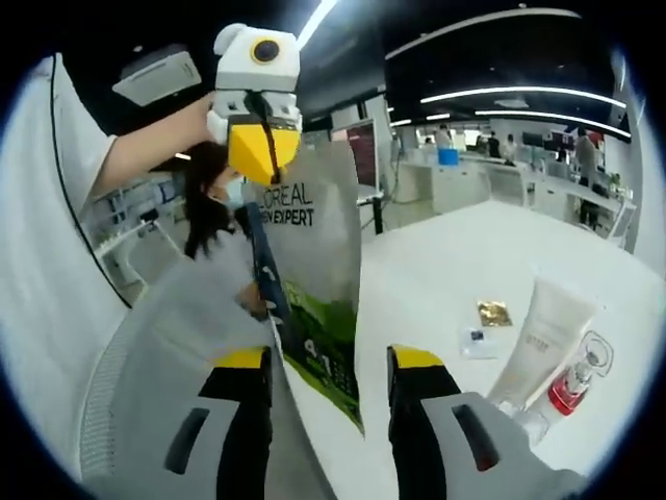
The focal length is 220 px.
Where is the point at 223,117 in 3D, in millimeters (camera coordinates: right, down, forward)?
(-74, -93, 119)

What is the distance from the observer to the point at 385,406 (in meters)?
0.218

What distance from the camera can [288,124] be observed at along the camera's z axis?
0.440 ft

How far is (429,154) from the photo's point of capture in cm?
286.0

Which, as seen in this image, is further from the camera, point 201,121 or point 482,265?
point 482,265

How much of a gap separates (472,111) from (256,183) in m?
5.492

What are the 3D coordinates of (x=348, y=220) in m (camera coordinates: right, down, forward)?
(0.006, -0.011, 0.075)

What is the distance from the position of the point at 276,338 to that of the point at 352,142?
67.2cm

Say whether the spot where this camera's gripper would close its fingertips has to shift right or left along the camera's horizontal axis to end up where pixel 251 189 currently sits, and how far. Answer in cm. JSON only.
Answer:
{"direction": "left", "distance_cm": 5.9}

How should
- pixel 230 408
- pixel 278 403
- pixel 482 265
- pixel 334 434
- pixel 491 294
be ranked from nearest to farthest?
pixel 230 408 → pixel 334 434 → pixel 278 403 → pixel 491 294 → pixel 482 265

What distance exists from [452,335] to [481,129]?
5247 mm

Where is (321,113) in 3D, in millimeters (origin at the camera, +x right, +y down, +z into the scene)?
(-31, -509, 698)

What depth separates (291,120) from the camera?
0.139 m

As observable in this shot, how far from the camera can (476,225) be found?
66.8 cm

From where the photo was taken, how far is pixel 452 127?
384.0 centimetres

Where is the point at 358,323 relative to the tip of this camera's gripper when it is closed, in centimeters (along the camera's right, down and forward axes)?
(4.0, 7.1, 24.6)

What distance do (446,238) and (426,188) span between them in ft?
10.031

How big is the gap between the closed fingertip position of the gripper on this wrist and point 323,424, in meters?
0.176

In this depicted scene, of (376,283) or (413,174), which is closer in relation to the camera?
(376,283)

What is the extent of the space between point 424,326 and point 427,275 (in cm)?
16.3

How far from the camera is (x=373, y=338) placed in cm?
33.4

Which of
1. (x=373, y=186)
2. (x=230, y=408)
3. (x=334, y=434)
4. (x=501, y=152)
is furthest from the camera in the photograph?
(x=501, y=152)

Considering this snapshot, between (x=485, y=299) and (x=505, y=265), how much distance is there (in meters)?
0.168

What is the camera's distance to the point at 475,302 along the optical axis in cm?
34.7

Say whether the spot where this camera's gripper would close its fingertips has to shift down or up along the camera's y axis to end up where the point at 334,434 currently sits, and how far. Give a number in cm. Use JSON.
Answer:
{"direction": "down", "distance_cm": 16.0}

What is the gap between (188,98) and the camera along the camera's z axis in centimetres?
230.0

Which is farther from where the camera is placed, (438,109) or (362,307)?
(438,109)
